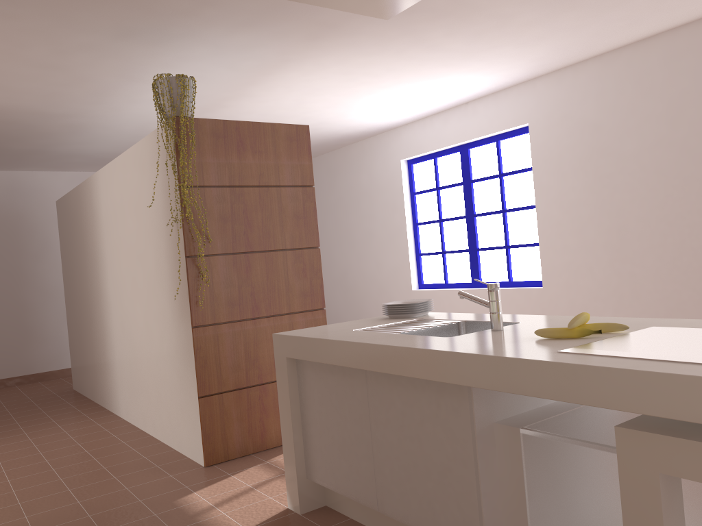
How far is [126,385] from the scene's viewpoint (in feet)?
15.4

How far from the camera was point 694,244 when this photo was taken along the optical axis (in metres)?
4.21

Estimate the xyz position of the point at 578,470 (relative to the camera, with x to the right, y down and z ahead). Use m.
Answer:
(0.62, 0.57, 1.67)

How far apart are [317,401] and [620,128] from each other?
3.37m

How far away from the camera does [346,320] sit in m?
7.74

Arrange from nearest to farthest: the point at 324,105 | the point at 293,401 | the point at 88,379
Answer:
the point at 293,401 < the point at 324,105 < the point at 88,379

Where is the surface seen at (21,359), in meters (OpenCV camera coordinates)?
(-3.84, 1.12, 7.10)

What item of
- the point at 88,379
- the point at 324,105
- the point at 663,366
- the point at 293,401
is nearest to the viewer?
the point at 663,366

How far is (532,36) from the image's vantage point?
13.5 feet

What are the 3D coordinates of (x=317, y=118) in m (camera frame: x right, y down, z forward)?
(-0.33, -1.40, 5.91)

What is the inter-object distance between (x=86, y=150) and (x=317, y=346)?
497cm

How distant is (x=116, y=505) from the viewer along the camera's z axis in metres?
2.99

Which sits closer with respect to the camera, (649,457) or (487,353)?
(649,457)

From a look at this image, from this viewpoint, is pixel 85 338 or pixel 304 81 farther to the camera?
pixel 85 338

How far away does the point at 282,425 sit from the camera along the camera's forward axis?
2748mm

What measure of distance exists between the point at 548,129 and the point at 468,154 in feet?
3.33

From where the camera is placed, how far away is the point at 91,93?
4.49 m

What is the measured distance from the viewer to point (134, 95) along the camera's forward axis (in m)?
4.63

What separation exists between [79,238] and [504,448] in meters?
4.86

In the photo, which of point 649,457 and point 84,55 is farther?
point 84,55

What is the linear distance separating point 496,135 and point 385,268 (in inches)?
81.5

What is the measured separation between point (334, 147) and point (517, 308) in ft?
10.5

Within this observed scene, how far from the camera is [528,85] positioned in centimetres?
522
